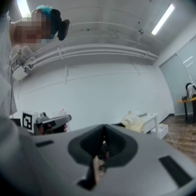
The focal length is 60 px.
[request] Distance, the surface at (x=124, y=49) to the cream clothing at (x=135, y=122)?
a: 2.09 meters
b: 3.04 meters
c: 6.39 meters
d: 4.40 meters
[reply] a
[request] From where the camera sits, does the surface at (x=83, y=50) lie nearer than the cream clothing at (x=135, y=122)?
a: No
b: Yes
[reply] a
[request] How far is the surface at (x=107, y=107) from where the picture was taken?
a: 0.91 meters
b: 0.35 meters
c: 0.57 meters
d: 1.46 meters
[reply] d
[request] Say the depth of the surface at (x=124, y=96).
a: 0.44 meters
b: 0.83 meters
c: 0.24 meters
d: 1.54 meters
[reply] d
[request] I'd like the distance from the camera to the surface at (x=80, y=103).
a: 0.17 meters
b: 0.35 meters
c: 0.72 meters
d: 1.46 meters
[reply] d
[request] Tell me the distance from the viewpoint to the surface at (x=89, y=94).
a: 0.52 meters
b: 2.60 meters
c: 0.89 meters
d: 1.52 meters
[reply] d
